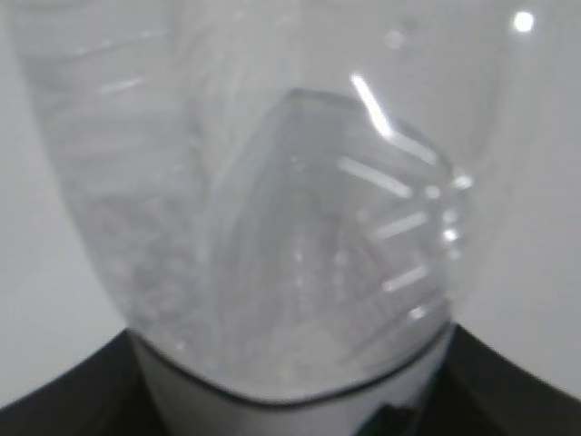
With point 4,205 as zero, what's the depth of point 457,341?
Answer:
-18.9 cm
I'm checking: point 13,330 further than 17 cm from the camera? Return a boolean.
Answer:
true
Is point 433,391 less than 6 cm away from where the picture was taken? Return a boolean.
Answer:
false
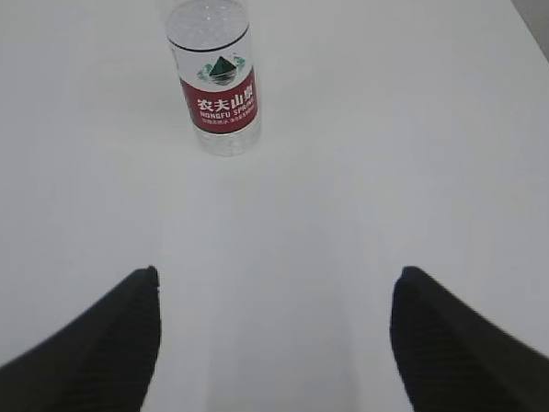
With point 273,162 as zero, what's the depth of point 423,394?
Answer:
-31.2 cm
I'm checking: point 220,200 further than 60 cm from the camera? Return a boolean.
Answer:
false
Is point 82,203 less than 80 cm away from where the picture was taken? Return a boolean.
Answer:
true
